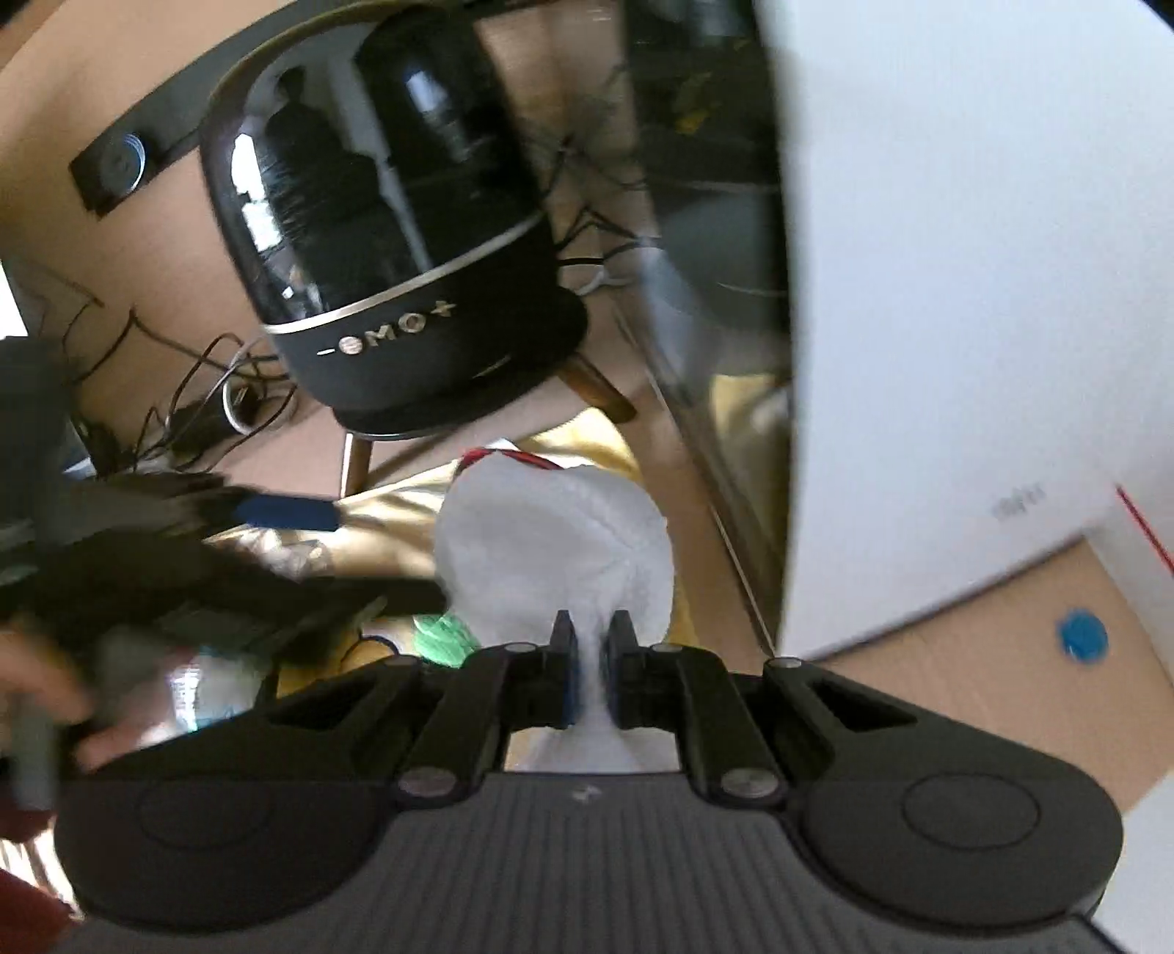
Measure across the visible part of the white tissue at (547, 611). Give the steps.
Real size ~ 6.4 cm
Endpoints: (451, 613), (671, 610)
Size in the image = sqrt((671 - 451)**2 + (613 - 610)**2) = 220 px
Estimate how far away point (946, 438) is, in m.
0.122
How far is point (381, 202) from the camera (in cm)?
23.1
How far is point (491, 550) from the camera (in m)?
0.149
